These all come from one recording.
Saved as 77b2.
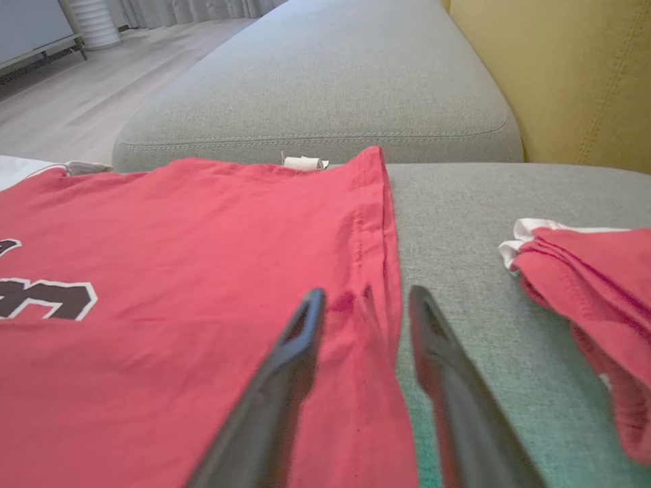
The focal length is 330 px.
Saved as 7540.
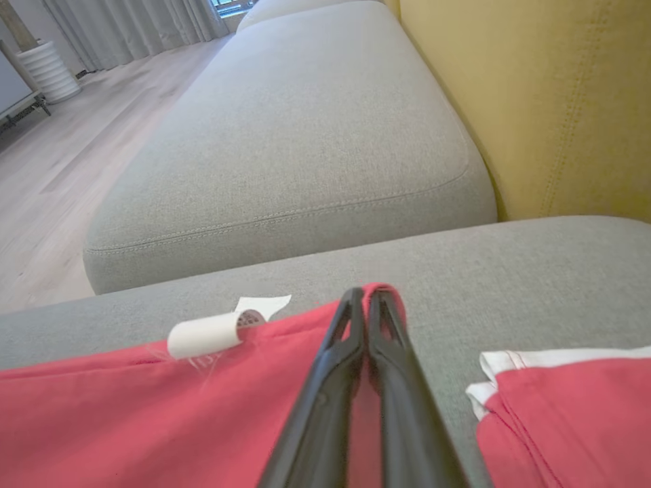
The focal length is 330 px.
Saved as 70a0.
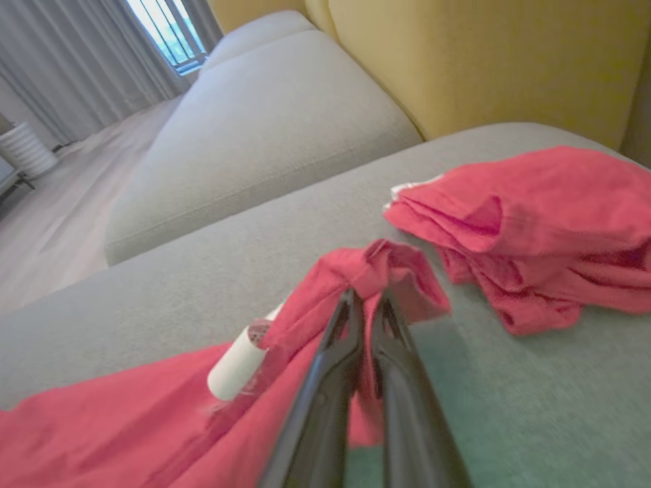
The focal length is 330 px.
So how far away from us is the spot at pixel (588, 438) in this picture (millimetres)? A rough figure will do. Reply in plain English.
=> 121 millimeters, roughly.
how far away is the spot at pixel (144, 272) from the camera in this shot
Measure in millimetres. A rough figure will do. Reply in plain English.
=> Approximately 345 millimeters.
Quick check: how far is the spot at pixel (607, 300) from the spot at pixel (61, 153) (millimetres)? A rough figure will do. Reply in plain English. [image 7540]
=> Estimated: 2289 millimeters.
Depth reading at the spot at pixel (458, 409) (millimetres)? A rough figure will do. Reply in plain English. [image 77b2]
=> About 63 millimeters.
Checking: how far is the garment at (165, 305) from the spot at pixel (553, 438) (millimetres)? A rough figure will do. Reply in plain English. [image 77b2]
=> I get 167 millimeters.
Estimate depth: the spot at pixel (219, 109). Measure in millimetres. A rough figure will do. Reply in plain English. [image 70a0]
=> Estimated at 762 millimeters.
